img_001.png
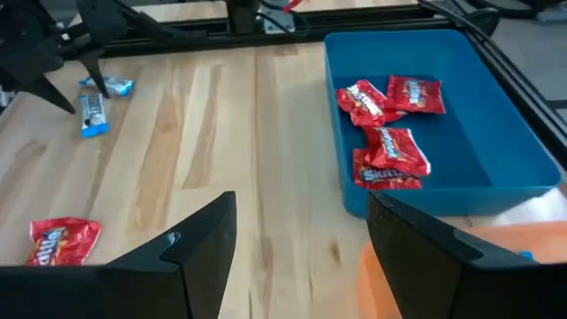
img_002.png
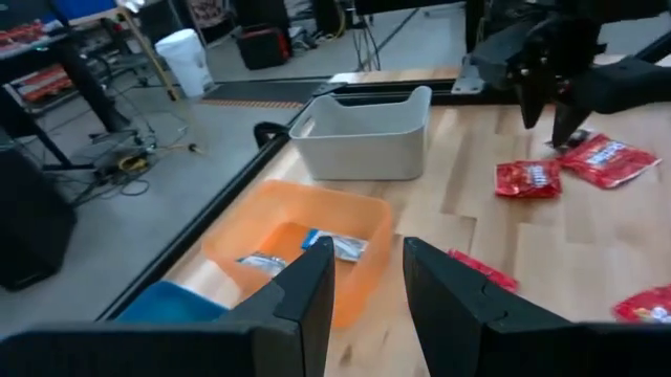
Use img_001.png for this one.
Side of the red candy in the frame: left.
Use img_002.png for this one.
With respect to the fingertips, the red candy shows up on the right side of the frame.
